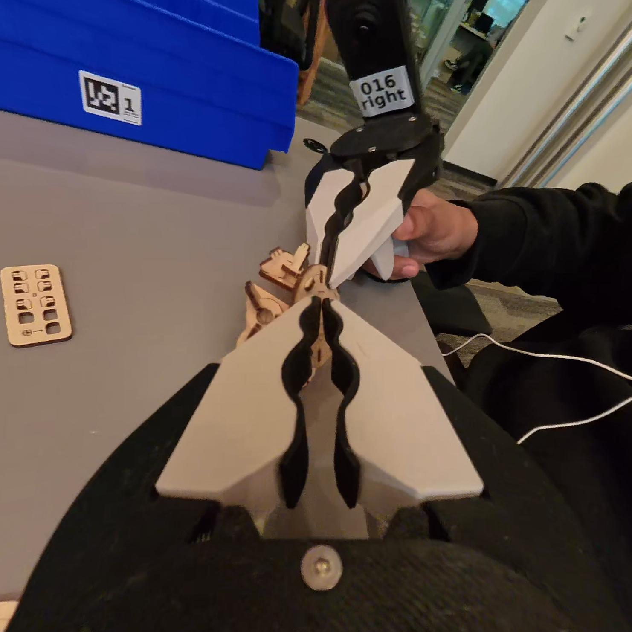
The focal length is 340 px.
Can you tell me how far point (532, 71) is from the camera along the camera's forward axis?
2.448 metres

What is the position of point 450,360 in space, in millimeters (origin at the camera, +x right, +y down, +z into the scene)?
(154, 52, 382)

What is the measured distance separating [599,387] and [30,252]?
39.2 centimetres

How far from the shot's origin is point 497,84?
2.486 meters

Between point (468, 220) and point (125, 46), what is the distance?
29.6 cm

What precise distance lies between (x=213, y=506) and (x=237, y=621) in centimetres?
2.1

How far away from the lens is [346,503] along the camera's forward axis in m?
0.178

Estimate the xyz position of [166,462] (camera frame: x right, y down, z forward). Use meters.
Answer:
(-0.030, 0.030, 0.069)

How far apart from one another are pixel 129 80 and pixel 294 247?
17.5cm

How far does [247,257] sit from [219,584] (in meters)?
0.248

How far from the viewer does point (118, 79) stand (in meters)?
0.278

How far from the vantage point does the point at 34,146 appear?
0.886 feet

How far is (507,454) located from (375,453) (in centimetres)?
2.7

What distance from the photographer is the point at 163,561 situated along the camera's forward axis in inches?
1.95

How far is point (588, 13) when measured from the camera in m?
2.224

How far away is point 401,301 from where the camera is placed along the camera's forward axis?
314 millimetres

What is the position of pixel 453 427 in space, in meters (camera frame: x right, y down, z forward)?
(0.031, 0.025, 0.075)

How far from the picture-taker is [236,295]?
0.247 metres
